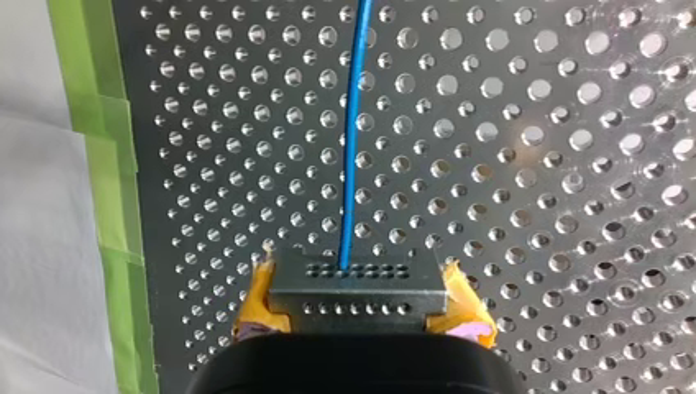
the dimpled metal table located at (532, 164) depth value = 9.0in
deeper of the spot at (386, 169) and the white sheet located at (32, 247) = the white sheet located at (32, 247)
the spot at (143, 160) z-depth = 12.3in
